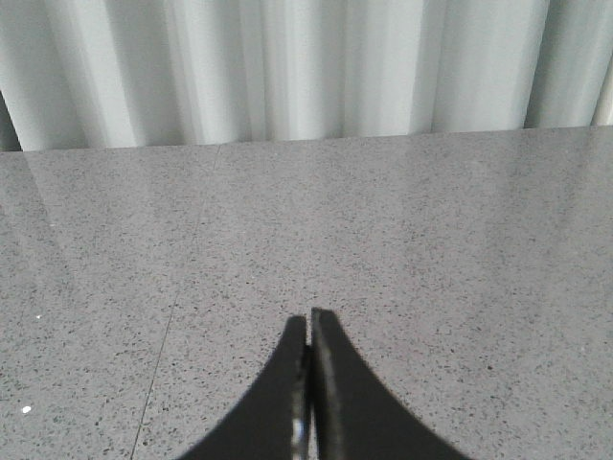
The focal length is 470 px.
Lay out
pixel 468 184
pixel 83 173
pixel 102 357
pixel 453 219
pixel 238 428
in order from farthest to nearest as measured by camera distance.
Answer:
pixel 83 173, pixel 468 184, pixel 453 219, pixel 102 357, pixel 238 428

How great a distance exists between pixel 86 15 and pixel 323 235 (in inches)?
15.93

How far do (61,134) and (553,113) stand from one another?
0.72 m

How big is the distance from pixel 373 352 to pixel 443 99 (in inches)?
18.20

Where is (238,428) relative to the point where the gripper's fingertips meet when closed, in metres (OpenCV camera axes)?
(-0.012, -0.002, -0.048)

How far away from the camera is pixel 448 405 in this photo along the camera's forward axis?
0.31m

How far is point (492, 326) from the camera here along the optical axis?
1.219 ft

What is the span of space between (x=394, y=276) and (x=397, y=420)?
14.22 inches

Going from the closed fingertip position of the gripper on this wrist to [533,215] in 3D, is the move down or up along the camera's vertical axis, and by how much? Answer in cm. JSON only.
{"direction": "up", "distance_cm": 3.6}

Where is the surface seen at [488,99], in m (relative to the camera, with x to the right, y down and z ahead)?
(0.263, -0.171, 0.678)

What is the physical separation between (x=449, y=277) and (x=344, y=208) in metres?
0.15

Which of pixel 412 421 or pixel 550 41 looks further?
pixel 550 41

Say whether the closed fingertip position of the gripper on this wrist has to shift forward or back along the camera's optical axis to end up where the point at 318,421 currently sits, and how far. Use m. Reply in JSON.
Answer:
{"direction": "back", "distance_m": 0.020}

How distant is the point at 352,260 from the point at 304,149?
0.840ft

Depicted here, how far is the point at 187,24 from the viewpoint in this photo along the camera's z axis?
60.1cm

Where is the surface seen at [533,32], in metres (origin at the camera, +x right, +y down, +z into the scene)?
(0.303, -0.245, 0.625)

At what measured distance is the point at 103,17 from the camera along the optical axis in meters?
0.58

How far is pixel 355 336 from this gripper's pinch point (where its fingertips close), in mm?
258

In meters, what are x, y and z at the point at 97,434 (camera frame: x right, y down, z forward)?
(-0.131, 0.137, 0.302)

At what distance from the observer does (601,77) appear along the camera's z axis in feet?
2.21

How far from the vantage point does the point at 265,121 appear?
27.18 inches

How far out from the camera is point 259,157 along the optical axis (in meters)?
0.64

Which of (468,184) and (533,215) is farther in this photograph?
(468,184)

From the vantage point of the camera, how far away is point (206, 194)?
21.92 inches

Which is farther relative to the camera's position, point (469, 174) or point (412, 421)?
point (469, 174)

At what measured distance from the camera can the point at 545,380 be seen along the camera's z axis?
328mm

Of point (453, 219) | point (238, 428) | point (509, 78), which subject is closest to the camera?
point (238, 428)
